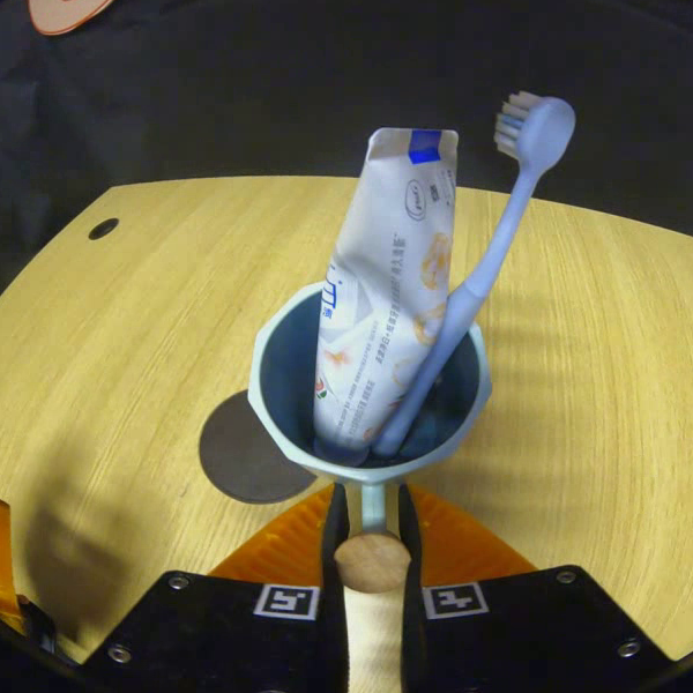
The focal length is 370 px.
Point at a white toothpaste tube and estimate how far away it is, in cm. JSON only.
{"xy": [386, 290], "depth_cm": 10.1}
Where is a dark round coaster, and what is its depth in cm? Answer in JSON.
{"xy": [252, 471], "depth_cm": 21.5}
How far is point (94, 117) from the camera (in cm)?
34.8
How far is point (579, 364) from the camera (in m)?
0.244
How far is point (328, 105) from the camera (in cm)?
32.5
